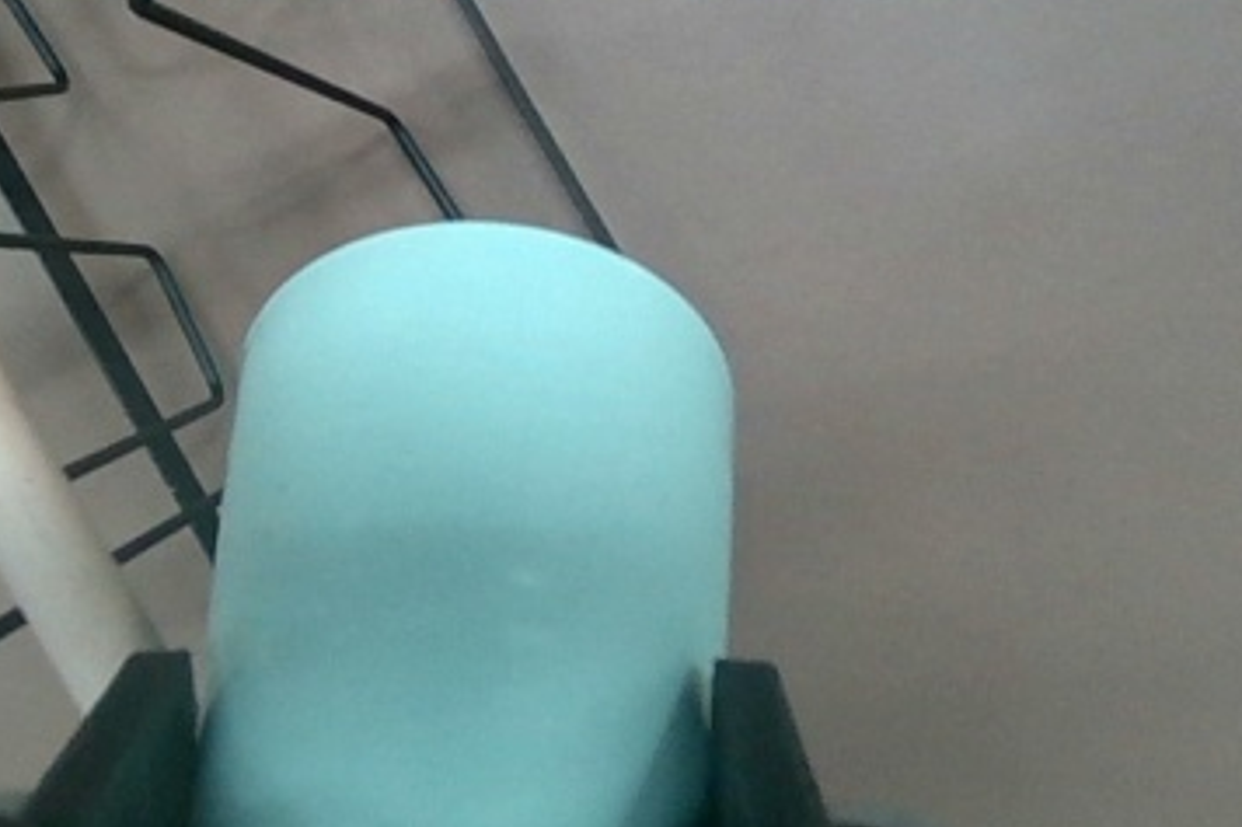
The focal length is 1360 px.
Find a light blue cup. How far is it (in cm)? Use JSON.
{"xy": [465, 626], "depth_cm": 13.5}
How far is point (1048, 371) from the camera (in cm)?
32.6
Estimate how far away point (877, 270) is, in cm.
33.0
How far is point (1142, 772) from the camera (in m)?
0.33
